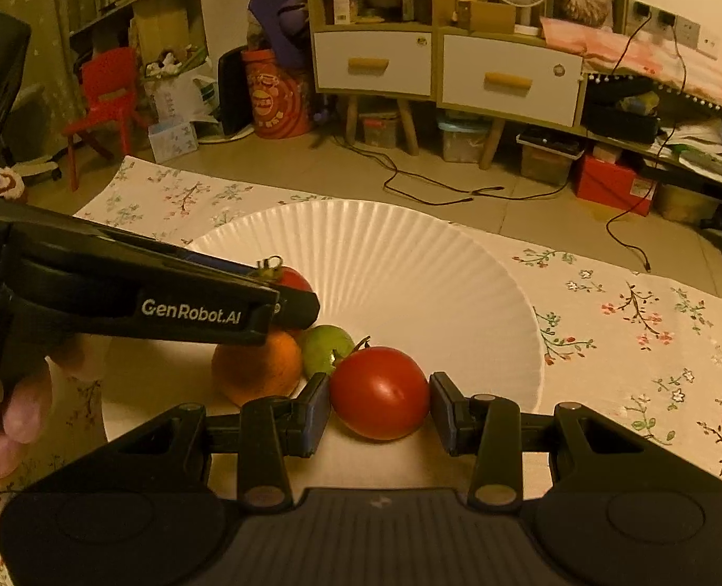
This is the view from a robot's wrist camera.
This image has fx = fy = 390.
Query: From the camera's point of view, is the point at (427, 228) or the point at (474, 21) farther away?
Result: The point at (474, 21) sits farther back.
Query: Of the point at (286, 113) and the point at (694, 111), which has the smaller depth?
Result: The point at (694, 111) is the nearer one.
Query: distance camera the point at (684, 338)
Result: 18.8 cm or so.
